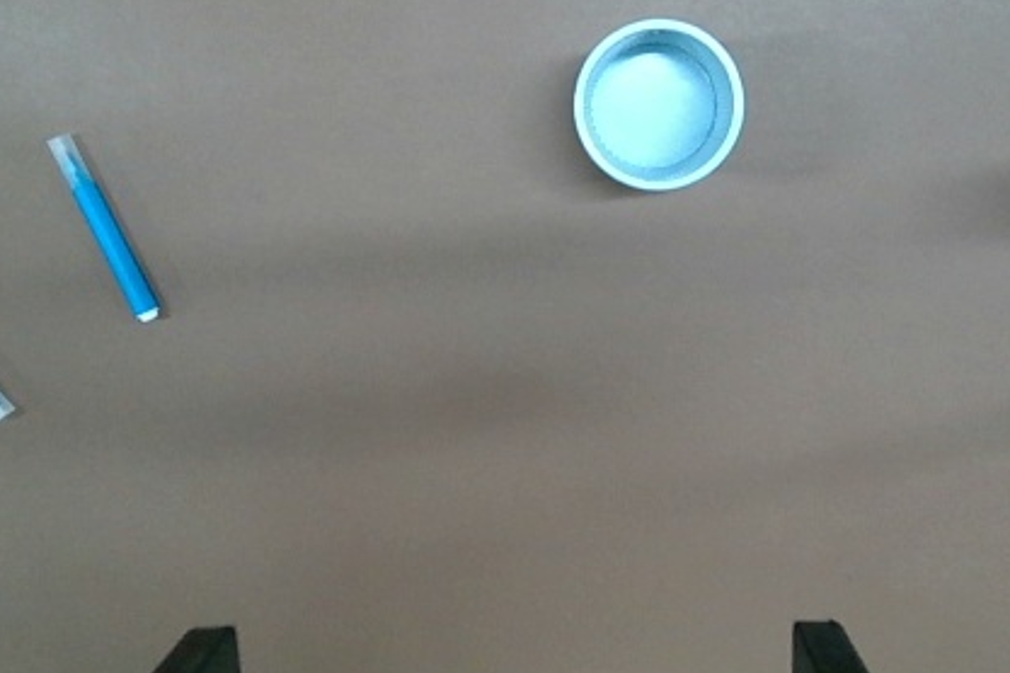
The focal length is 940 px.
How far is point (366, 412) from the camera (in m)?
0.65
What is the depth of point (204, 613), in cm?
68.8
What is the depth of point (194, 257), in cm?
62.7
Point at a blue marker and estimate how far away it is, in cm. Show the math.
Location: (85, 192)
Endpoints: (58, 135), (152, 319)
Size in the image = √((152 - 58)² + (319 - 135)²) = 207 px
Physical size ≈ 13.3 cm
Distance from the camera = focal length · physical size / size in the image = 940 · 13.3 / 207 = 60.4 cm
